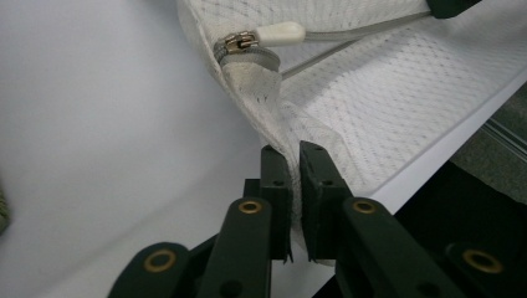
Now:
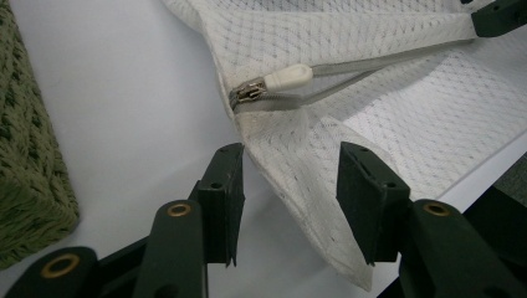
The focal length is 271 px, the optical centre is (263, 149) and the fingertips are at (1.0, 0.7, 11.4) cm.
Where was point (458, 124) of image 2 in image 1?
[413, 104]
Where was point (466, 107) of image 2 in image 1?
[422, 87]
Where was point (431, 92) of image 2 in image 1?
[389, 72]
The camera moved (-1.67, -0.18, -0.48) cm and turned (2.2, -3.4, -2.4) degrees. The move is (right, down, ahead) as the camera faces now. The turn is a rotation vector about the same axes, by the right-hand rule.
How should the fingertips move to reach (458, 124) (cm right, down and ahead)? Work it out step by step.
Match in image 1: (413, 104)
Lens distortion: small
Without the rotation = (413, 104) rotated by (-2.2, 3.4, 2.4) degrees = (435, 120)
Shift in x = 435 - 458 = -23 px
Pixels from centre = 435 - 263 = 172 px
Depth = (focal length · move right - pixels from centre · move ahead) / shift = (271 · (-1.67) - 172 · (-0.48)) / (-23) = (-452.57 - (-82.56)) / (-23) = -370.01 / (-23) = 16.1 cm
Right of the camera = (x - centre x) · depth / focal length = (458 - 263) · 16.1 / 271 = 11.6 cm
Down from the camera = (y - centre y) · depth / focal length = (124 - 149) · 16.1 / 271 = -1.5 cm
From the fingertips = (right, down, depth) - fingertips = (11.6, -1.5, 16.1) - (1.0, 0.7, 11.4) = (10.6, -2.2, 4.7) cm
Between the fingers? no
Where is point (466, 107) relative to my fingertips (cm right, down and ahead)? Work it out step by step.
Match in image 1: (422, 87)
Lens distortion: small
Without the rotation = (422, 87) rotated by (-2.2, 3.4, 2.4) degrees = (445, 103)
Shift in x = 445 - 466 = -21 px
Pixels from centre = 445 - 263 = 182 px
Depth = (focal length · move right - pixels from centre · move ahead) / shift = (271 · (-1.67) - 182 · (-0.48)) / (-21) = (-452.57 - (-87.36)) / (-21) = -365.21 / (-21) = 17.4 cm
Right of the camera ≈ 13.2 cm
Down from the camera ≈ -2.7 cm
From the fingertips = (right, down, depth) - fingertips = (13.2, -2.7, 17.4) - (1.0, 0.7, 11.4) = (12.2, -3.4, 6.0) cm
Between the fingers? no
